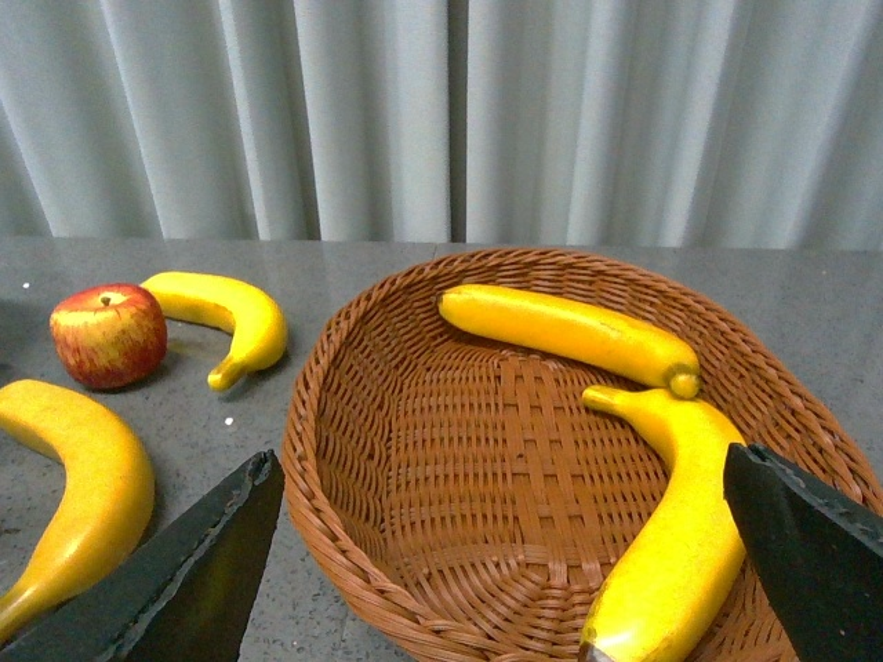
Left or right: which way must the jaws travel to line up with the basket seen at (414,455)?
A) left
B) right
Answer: A)
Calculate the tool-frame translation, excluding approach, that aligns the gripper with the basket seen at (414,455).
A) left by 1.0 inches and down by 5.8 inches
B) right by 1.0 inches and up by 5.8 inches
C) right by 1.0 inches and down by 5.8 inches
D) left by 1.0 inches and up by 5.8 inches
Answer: A)
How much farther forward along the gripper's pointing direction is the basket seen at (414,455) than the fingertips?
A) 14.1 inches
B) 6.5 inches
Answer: B)
